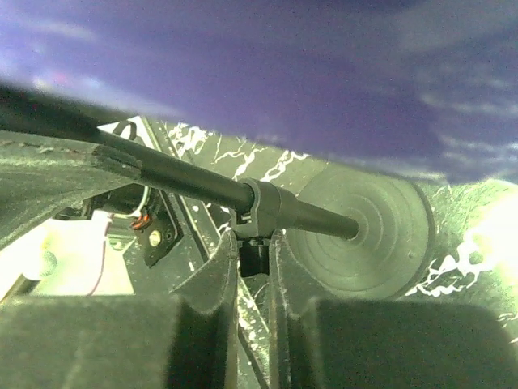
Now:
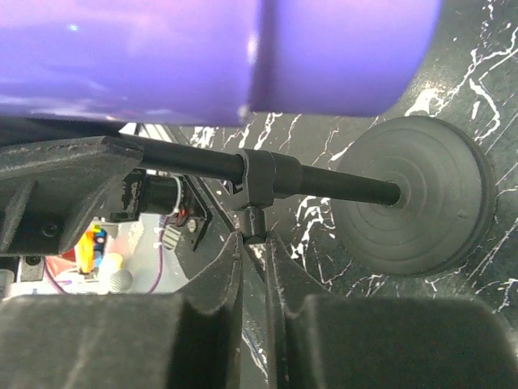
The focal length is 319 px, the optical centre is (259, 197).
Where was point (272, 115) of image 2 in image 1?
[290, 153]
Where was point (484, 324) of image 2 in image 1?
on the gripper
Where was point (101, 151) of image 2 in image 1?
moved
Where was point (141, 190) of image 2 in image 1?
hidden
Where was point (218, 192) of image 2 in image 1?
[195, 207]
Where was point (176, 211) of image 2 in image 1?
[137, 214]
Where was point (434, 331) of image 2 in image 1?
on the gripper
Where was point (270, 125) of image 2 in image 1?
[286, 164]
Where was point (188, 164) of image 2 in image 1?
moved
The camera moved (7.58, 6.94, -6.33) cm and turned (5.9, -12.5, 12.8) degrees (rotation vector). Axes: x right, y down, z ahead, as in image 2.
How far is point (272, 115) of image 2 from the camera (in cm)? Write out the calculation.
In image 1: (290, 153)
Lens distortion: small
Without the rotation = (290, 153) rotated by (-5.9, 12.5, -12.8) degrees = (354, 171)
Parallax in x = 354 - 272 = 82 px
Pixels from centre = 354 - 259 = 95 px
Depth = (focal length × move right - pixels from centre × move ahead) / parallax = (319 × 7.58 - 95 × (-6.33)) / 82 = (2418.02 - (-601.35)) / 82 = 3019.37 / 82 = 36.8 cm
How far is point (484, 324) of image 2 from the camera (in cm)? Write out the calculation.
In image 1: it moves with the camera, so can't triangulate
Depth ≈ 3.2 cm
